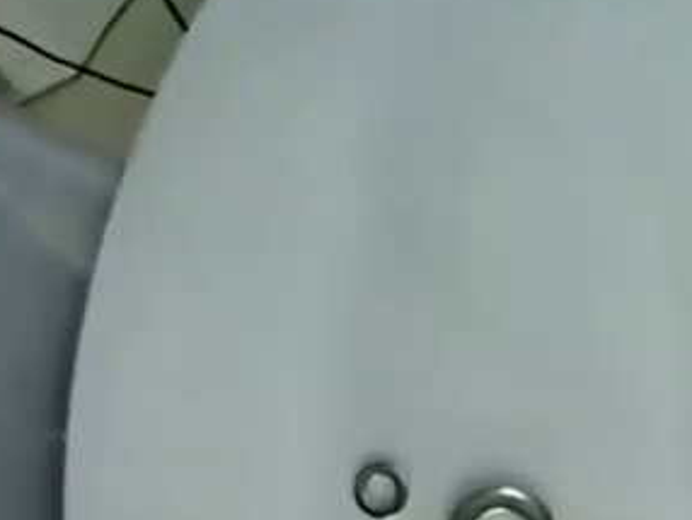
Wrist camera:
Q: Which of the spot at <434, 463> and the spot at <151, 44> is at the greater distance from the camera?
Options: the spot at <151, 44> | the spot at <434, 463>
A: the spot at <151, 44>
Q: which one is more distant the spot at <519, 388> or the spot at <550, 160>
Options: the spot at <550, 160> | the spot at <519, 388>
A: the spot at <550, 160>
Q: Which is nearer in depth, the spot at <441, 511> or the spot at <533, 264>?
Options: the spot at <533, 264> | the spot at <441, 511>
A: the spot at <441, 511>
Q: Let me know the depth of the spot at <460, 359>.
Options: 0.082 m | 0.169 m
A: 0.169 m
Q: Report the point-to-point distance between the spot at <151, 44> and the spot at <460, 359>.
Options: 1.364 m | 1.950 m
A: 1.950 m
